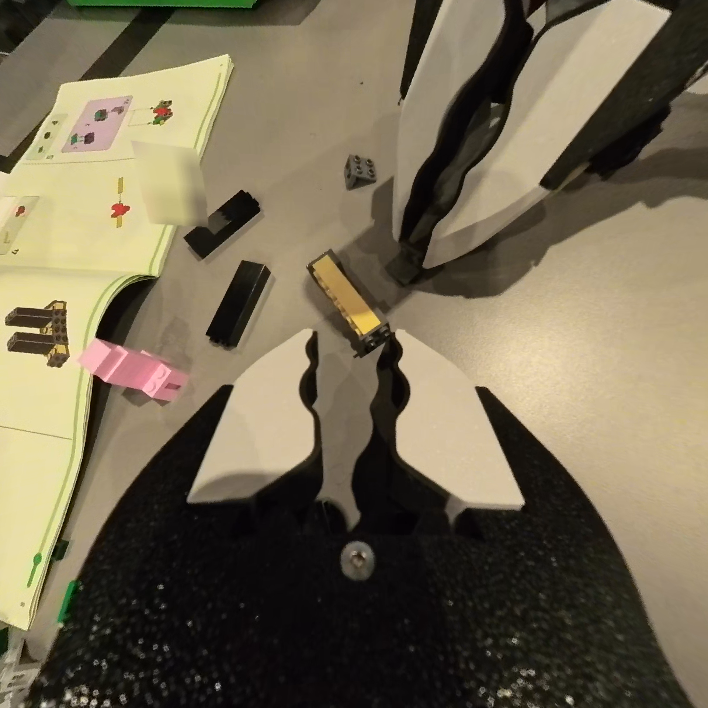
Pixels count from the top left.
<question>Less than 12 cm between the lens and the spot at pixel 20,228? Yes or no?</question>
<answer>No</answer>
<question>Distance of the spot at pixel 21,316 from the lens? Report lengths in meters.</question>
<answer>Approx. 0.168 m</answer>
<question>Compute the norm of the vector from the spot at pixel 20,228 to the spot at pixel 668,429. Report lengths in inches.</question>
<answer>Approx. 16.1 in</answer>
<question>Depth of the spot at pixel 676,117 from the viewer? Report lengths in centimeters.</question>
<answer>Approx. 15.7 cm</answer>
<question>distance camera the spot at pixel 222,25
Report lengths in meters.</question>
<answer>Approx. 0.268 m</answer>
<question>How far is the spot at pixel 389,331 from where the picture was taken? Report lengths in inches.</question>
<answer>Approx. 5.7 in</answer>
